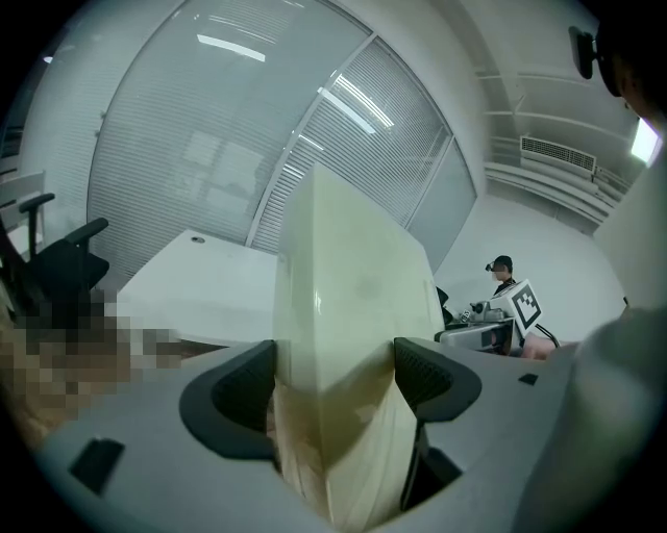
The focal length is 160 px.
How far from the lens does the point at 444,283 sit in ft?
5.973

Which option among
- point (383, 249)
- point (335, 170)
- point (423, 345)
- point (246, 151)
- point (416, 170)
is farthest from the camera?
point (416, 170)

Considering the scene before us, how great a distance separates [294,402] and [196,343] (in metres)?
0.344

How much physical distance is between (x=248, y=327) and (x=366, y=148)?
1.069m

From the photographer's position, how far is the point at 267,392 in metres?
0.075

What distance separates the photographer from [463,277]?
167.4cm

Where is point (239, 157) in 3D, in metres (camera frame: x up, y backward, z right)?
(0.510, -0.586, -0.449)

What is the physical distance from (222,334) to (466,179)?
231.1 centimetres

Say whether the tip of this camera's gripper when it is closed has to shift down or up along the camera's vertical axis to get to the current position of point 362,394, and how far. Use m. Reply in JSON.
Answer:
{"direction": "down", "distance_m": 0.028}

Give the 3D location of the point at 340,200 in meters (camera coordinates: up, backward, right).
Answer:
(0.051, -0.118, 0.004)

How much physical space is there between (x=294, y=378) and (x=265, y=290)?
510 millimetres

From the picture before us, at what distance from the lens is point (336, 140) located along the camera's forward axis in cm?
72.9

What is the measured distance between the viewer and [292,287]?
96mm

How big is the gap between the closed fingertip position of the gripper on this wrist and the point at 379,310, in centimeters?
3.2

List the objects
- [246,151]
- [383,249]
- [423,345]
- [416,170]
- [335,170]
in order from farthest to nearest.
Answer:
[416,170] → [335,170] → [246,151] → [383,249] → [423,345]

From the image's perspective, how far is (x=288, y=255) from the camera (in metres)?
0.103

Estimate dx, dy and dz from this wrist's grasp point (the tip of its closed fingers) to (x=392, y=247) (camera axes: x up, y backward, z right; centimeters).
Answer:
(7.1, -3.2, 4.6)

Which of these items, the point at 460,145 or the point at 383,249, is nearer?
the point at 383,249

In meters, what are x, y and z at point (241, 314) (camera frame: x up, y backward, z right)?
(-0.137, -0.387, -0.258)

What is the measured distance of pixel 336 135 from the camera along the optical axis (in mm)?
717

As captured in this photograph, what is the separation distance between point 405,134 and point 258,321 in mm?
1360

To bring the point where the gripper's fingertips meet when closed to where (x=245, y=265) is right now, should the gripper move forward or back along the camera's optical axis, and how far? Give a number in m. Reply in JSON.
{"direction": "forward", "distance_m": 0.498}

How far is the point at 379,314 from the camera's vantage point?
0.109m

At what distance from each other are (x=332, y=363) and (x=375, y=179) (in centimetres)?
110.0

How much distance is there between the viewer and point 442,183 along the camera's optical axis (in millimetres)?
1199

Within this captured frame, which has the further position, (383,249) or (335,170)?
(335,170)

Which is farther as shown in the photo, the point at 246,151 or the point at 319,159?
the point at 319,159
